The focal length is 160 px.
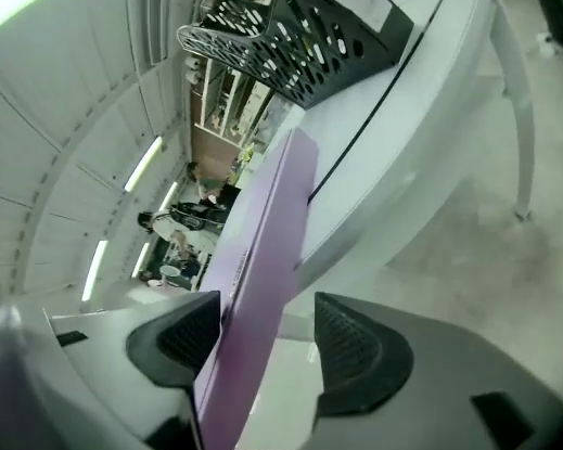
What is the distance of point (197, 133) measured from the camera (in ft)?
12.20

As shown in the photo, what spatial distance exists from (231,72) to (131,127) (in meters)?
2.02

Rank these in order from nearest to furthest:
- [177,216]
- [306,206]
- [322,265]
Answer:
[322,265], [306,206], [177,216]

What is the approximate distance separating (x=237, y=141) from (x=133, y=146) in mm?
2093

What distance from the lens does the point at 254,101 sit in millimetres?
1931

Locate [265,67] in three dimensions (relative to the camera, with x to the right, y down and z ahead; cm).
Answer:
(-2.0, -26.8, 20.7)

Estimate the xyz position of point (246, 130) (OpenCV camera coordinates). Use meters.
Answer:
(-0.568, -1.615, 2.477)

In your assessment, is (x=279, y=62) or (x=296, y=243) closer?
(x=296, y=243)

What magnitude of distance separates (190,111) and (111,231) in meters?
3.33

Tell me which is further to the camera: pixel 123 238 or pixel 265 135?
pixel 123 238

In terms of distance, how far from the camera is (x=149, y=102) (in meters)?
1.89

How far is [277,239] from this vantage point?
4.95 inches

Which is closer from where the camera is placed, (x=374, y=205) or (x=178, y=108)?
(x=374, y=205)

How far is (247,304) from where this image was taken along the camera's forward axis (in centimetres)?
10.4

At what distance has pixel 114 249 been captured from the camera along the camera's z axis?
2.86 meters

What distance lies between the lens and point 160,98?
2.10 m

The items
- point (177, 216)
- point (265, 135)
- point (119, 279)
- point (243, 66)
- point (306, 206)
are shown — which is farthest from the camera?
point (119, 279)

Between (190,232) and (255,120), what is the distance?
2179 mm

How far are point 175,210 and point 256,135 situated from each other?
186.7 cm

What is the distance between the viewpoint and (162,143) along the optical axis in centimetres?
264.2

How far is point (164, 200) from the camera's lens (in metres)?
4.34

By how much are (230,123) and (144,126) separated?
68.95 inches

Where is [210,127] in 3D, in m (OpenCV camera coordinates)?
(-1.382, -1.959, 2.741)
